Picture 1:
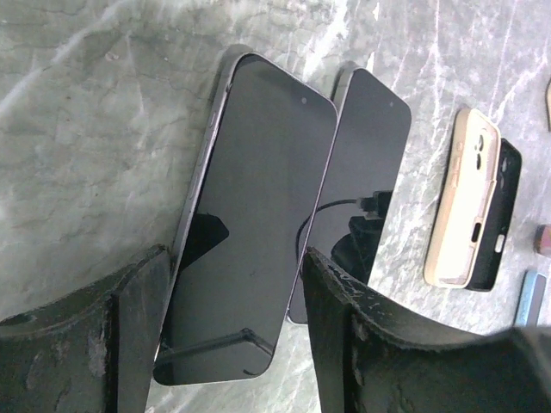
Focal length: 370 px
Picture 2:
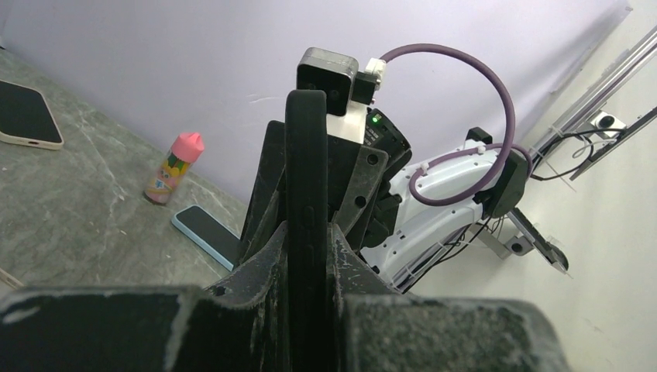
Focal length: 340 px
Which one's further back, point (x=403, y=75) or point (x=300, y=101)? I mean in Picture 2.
Point (x=403, y=75)

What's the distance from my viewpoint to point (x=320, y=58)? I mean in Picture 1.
20 centimeters

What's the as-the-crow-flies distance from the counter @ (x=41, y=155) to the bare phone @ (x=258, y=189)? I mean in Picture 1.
9 centimeters

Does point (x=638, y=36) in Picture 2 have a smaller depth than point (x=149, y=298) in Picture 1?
No

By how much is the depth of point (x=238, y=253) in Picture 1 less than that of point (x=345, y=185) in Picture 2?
7 centimeters

